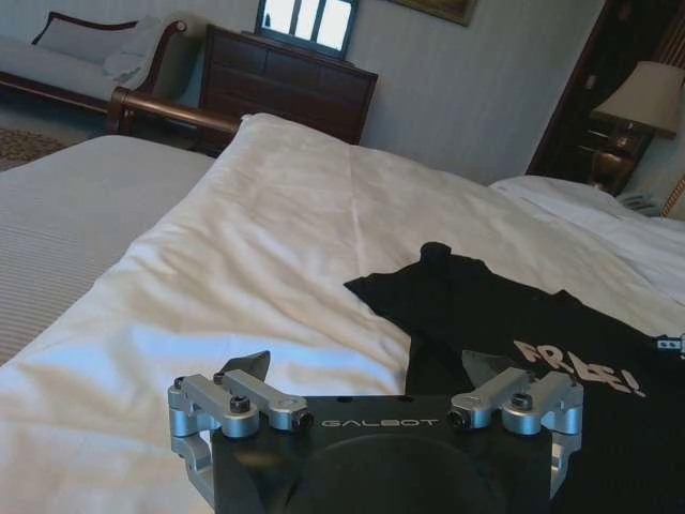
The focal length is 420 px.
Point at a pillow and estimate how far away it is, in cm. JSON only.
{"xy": [124, 61], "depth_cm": 269.8}
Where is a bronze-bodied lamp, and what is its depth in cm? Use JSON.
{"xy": [645, 102], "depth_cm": 216.2}
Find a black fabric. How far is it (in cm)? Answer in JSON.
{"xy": [445, 299], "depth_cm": 59.3}
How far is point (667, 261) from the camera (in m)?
1.02
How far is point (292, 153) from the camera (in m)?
1.15
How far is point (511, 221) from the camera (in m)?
1.12
